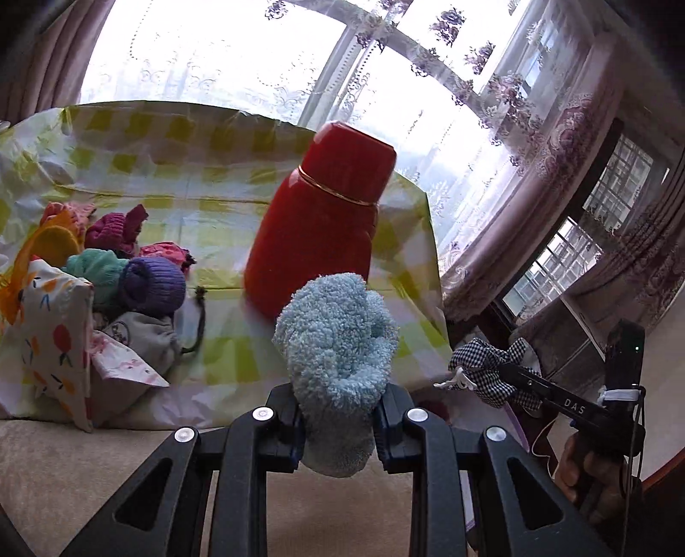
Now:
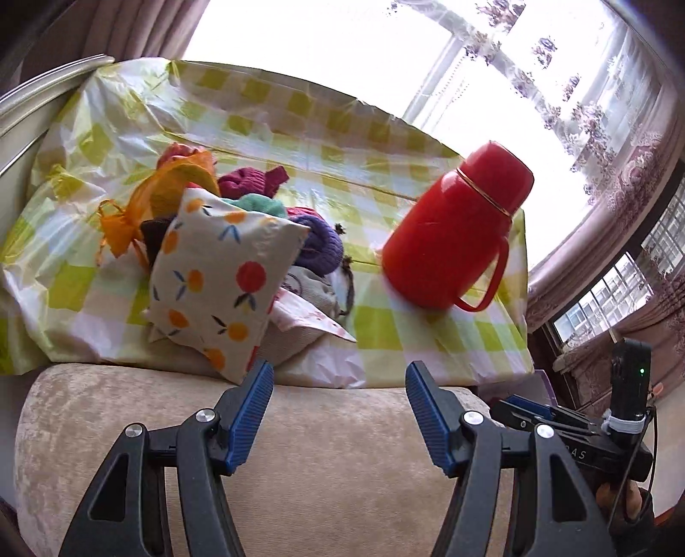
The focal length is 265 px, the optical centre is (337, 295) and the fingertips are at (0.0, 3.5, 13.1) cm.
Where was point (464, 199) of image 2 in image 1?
[308, 199]
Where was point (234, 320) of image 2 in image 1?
[63, 377]
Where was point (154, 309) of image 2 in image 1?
[28, 371]
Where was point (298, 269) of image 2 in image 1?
[129, 316]
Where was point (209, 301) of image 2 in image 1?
[45, 362]
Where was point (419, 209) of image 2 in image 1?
[267, 220]
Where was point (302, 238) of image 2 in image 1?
[87, 296]
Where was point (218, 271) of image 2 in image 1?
[43, 335]
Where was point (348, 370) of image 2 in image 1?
[194, 410]
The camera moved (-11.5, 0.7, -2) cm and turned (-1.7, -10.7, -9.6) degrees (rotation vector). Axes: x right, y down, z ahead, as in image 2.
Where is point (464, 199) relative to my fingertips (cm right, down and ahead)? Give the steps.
Match in image 1: (308, 199)
Lens distortion: too large to triangulate
Estimated depth ≈ 25.7 cm
Right of the camera ≈ 14.2 cm
Down from the camera ≈ -10.7 cm
From the fingertips = (right, down, depth) - fingertips = (14.2, -10.7, 25.7) - (0.0, 3.5, 13.1) = (14.2, -14.2, 12.6) cm
If I closed now, would that point be between the fingertips? no
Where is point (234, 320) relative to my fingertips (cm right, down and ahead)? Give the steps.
Match in image 1: (63, 377)
Lens distortion: too large to triangulate
Estimated depth ≈ 16.0 cm
Right of the camera ≈ -6.6 cm
Down from the camera ≈ 1.6 cm
From the fingertips = (right, down, depth) - fingertips = (-6.6, 1.6, 16.0) - (0.0, 3.5, 13.1) = (-6.6, -1.9, 2.9) cm
If I closed now, would that point be between the fingertips? no
